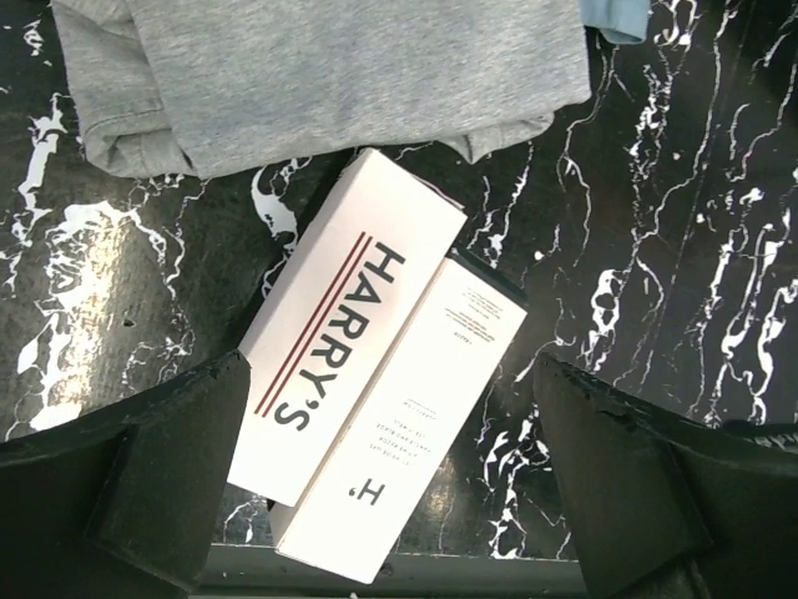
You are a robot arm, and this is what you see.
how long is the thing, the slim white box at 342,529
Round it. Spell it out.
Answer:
sixteen centimetres
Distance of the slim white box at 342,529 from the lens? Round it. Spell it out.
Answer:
twenty-four centimetres
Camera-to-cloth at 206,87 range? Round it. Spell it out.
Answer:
twenty centimetres
